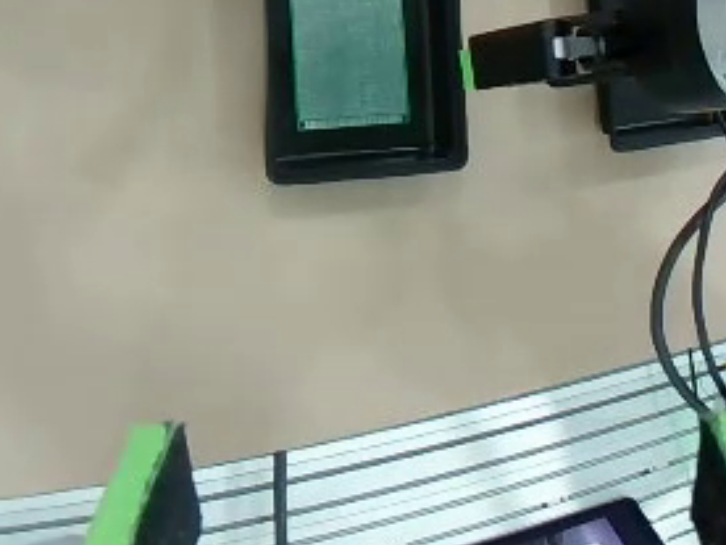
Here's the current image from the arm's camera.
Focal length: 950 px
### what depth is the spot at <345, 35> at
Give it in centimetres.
61.2cm

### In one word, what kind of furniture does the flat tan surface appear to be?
Table

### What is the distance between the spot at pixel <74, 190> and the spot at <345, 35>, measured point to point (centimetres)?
20.4cm

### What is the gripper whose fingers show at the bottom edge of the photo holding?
It is holding nothing; its fingers are apart and empty.

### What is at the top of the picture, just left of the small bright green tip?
It is a black tray with a flat green rectangular panel in it.

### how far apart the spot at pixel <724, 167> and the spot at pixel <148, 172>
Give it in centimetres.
46.6cm

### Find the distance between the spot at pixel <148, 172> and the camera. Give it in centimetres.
58.3cm

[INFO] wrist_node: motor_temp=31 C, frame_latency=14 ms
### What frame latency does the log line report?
14 ms

